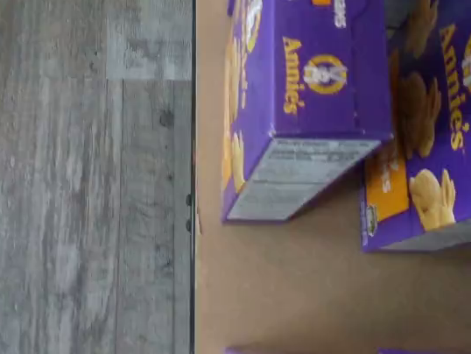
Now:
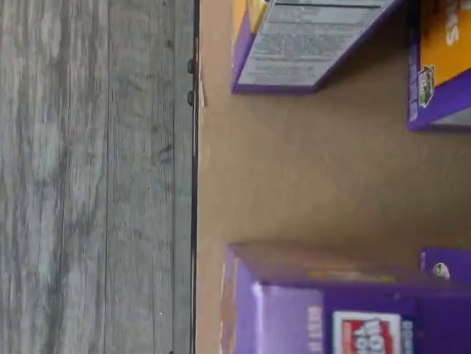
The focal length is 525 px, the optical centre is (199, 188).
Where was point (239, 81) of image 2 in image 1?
[228, 217]
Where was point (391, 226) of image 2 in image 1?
[354, 331]
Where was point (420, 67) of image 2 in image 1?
[367, 205]
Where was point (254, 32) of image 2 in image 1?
[238, 193]
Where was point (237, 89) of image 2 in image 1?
[226, 221]
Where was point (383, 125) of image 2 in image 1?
[342, 248]
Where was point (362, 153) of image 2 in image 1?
[327, 271]
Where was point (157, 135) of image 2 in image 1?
[159, 253]
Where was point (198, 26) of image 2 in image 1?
[194, 171]
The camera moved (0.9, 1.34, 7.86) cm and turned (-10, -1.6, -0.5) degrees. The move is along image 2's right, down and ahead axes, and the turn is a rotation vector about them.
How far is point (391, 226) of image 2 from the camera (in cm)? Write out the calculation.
Match in image 1: (354, 331)
Lens distortion: small
Without the rotation = (354, 331) rotated by (10, 1.6, 0.5) degrees = (364, 238)
Shift in x = 364 − 391 = -27 px
Pixels from centre = 364 − 199 = 165 px
Depth = (focal length × move right − pixels from centre × move ahead) / shift = (525 × 0.9 − 165 × 7.86) / (-27) = (472.5 − 1296.9) / (-27) = -824.4 / (-27) = 30.5 cm
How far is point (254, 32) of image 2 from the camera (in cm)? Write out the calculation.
Match in image 1: (238, 193)
Lens distortion: small
Without the rotation = (238, 193) rotated by (10, 1.6, 0.5) degrees = (254, 101)
Shift in y = 101 − 32 = 69 px
Pixels from centre = 101 − 188 = -87 px
Depth = (focal length × move down − pixels from centre × move ahead) / shift = (525 × 1.34 − (-87) × 7.86) / 69 = (703.5 − (-683.82)) / 69 = 1387.32 / 69 = 20.1 cm
